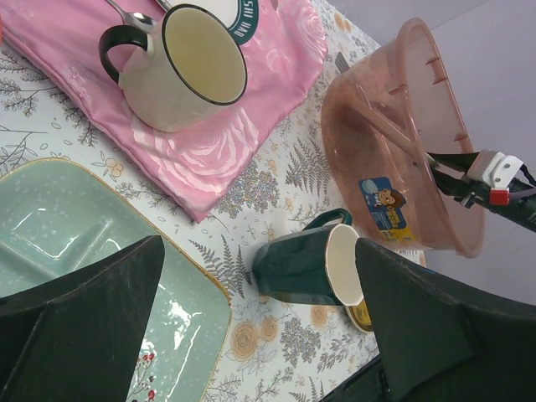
Which way sideways should the utensil at pixel (138, 20) move so that it sits halfway across the photo horizontally?
right
Should the plate at pixel (64, 221) go down or up in the frame in order to reach the utensil at pixel (138, 20)?
up
The plate at pixel (64, 221) doesn't move. Which way, right or left, does the mug at pixel (157, 85) need to travel in the image to reach it?
left
Would the gripper, opening to 0.08 m, be too small for the mug at pixel (157, 85)? Yes or no?
yes
If the plate at pixel (64, 221) were slid to the mug at pixel (157, 85), which way would it move in the image, down or up?
up
